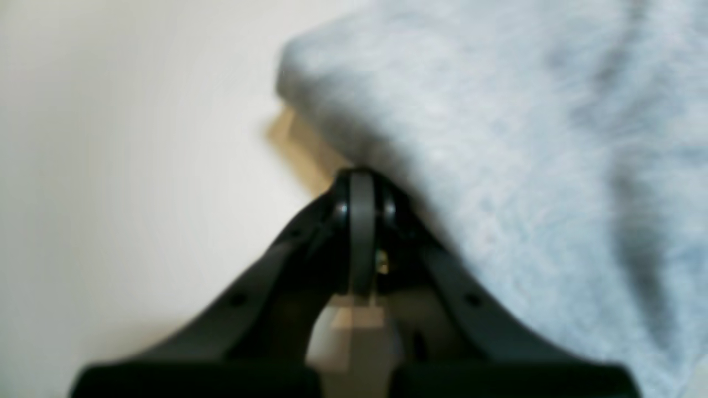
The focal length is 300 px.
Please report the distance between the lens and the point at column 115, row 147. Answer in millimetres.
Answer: approx. 137 mm
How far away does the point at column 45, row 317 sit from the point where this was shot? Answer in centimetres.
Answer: approx. 14.3 cm
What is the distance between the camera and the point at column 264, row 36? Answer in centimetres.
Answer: approx. 12.3 cm
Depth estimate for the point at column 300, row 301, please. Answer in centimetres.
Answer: approx. 8.0 cm
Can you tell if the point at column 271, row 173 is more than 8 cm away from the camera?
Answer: yes
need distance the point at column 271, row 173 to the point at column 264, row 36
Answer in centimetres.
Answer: approx. 5.7 cm
